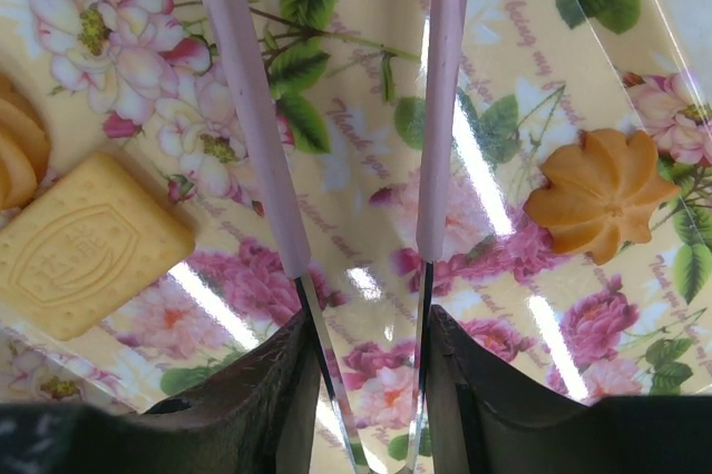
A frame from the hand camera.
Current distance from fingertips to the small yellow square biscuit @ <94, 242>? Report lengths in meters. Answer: It's 0.081 m.
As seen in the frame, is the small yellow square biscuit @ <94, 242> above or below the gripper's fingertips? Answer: In the frame, the small yellow square biscuit @ <94, 242> is above the gripper's fingertips.
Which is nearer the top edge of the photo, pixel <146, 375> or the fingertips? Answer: The fingertips are closer to the top edge than pixel <146, 375>.
